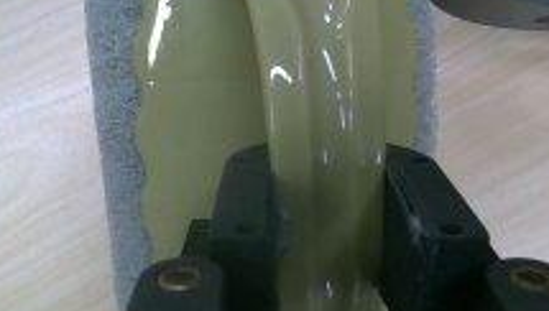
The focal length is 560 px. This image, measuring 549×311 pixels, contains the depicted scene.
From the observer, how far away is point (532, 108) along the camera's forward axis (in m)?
0.23

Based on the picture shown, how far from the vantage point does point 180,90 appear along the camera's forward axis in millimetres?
101

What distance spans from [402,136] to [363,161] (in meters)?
0.03

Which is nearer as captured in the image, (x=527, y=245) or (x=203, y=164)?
(x=203, y=164)

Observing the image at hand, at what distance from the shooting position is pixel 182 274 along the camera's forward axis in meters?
0.07

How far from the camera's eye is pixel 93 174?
0.21 meters

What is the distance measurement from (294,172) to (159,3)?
38 millimetres

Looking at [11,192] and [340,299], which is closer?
[340,299]

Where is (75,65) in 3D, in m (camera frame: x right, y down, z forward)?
(-0.076, -0.035, 0.212)

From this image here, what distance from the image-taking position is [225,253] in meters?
0.07

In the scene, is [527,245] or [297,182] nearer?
[297,182]

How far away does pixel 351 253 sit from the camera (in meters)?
0.10

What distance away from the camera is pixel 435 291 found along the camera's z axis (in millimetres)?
77

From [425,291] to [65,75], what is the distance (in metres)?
0.18

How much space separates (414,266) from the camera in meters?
0.08

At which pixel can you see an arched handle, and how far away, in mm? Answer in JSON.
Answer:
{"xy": [307, 90], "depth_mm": 90}

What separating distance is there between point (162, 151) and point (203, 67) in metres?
0.02

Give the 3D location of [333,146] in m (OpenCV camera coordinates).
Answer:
(0.010, -0.001, 0.093)
